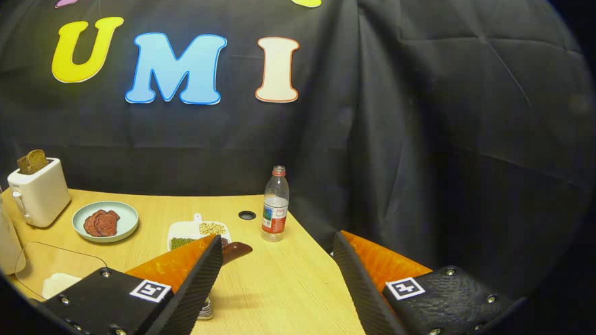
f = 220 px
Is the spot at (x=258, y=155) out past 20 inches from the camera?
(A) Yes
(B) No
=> (A)
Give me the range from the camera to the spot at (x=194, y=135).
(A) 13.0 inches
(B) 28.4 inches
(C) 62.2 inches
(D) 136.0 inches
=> (B)
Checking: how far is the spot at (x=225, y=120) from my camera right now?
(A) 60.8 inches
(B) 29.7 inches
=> (B)
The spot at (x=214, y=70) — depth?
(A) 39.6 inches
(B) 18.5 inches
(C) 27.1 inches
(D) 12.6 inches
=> (C)
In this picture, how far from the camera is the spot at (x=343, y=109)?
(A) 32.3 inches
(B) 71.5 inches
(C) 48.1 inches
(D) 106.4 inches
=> (A)
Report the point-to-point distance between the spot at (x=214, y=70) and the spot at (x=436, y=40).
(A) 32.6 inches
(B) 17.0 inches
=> (A)
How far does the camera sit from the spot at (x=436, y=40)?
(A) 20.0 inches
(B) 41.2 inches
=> (A)
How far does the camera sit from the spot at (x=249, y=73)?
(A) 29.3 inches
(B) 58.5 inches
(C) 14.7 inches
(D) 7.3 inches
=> (A)
